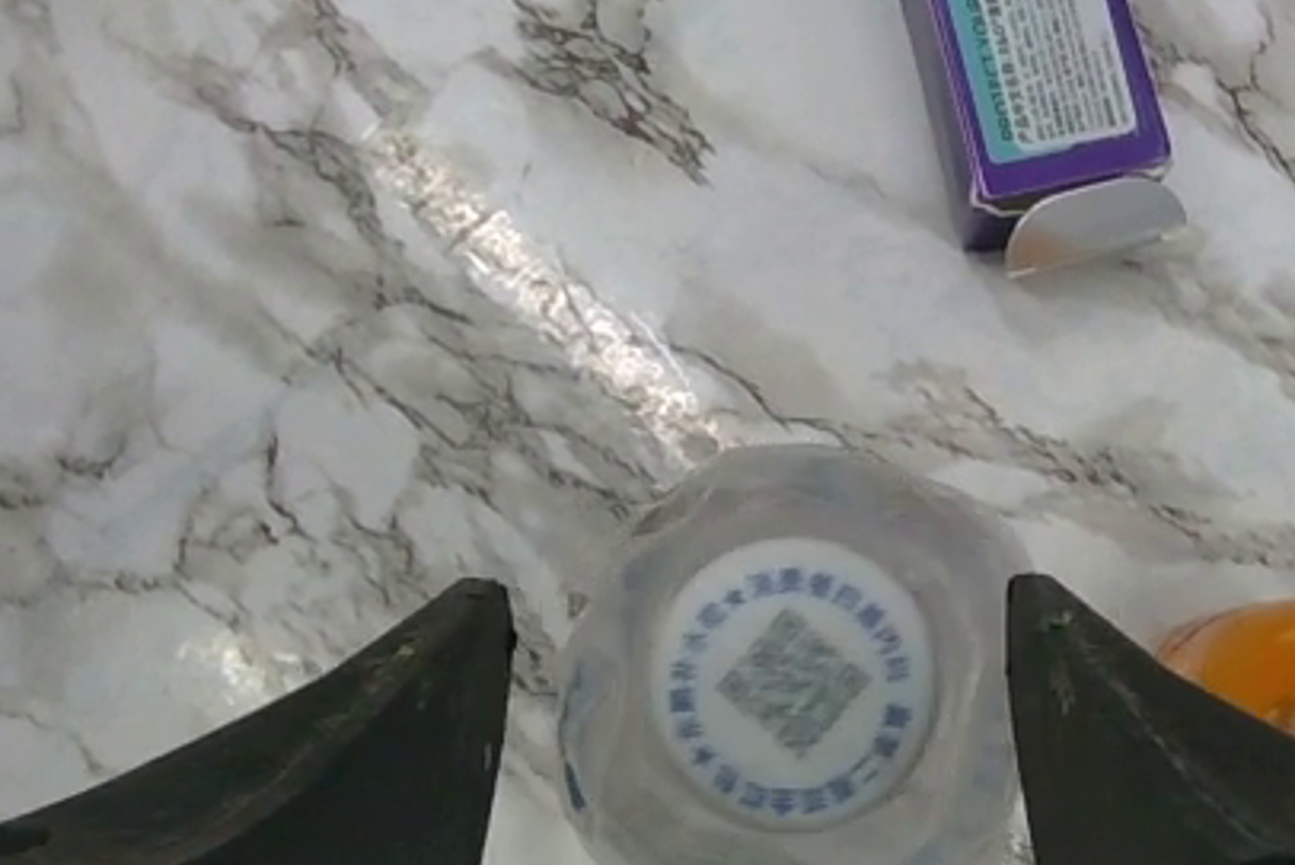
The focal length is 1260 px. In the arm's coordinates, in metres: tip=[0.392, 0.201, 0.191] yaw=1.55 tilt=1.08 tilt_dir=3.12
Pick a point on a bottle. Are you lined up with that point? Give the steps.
Bottle: at (786, 707)
Spot straight below the gripper: (754, 609)
Gap right in the picture ~ 0.003 m
Gap up in the picture ~ -0.012 m
Picture right, in the arm's axes = (cos(yaw), sin(yaw)) = (cos(1.55), sin(1.55)) = (0.021, 1.000)
Picture up, in the arm's axes = (-sin(yaw), cos(yaw)) = (-1.000, 0.021)
Move = gap right * picture right + gap up * picture up = 0.003 * (0.021, 1.000) + (-0.012) * (-1.000, 0.021) = (0.012, 0.003) m
Goal = tip + move = (0.392, 0.201) + (0.012, 0.003) = (0.404, 0.204) m
Length of the move = sqrt(0.012**2 + 0.003**2) = 0.012 m
Lined up (within 0.02 m)? 0.012 < 0.02, so yes
